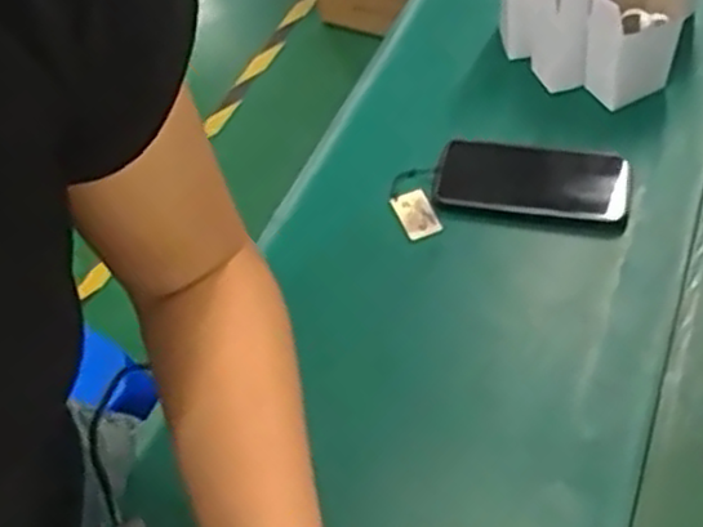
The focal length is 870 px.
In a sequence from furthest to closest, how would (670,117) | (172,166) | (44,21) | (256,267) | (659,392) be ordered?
(670,117)
(659,392)
(256,267)
(172,166)
(44,21)

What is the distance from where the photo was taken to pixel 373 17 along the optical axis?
6.531 ft

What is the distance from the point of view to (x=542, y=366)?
679 mm

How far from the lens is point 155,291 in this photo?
0.43 m

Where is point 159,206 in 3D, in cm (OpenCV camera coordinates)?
(-8.0, -2.4, 37.2)

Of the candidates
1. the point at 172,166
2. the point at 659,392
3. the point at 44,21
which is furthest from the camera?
the point at 659,392

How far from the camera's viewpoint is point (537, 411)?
2.154ft

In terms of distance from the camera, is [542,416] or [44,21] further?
[542,416]

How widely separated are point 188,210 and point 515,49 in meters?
0.57

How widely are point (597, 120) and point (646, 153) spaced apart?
63 mm

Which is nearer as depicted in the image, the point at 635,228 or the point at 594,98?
the point at 635,228

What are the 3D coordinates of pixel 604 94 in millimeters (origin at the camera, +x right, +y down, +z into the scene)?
(243, -162, 818)

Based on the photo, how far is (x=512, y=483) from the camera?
624mm

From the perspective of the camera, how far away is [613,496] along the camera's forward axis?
599 mm

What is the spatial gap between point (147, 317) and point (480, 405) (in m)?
0.33

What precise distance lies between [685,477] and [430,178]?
13.00 inches

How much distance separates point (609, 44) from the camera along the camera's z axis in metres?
0.77

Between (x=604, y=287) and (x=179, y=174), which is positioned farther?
(x=604, y=287)

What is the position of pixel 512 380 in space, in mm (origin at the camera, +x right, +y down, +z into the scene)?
(126, 92, 682)

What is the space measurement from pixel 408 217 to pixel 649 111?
0.26 meters

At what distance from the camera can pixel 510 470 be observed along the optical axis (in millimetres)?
631

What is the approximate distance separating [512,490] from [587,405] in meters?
0.09

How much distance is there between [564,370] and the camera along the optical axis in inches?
26.31
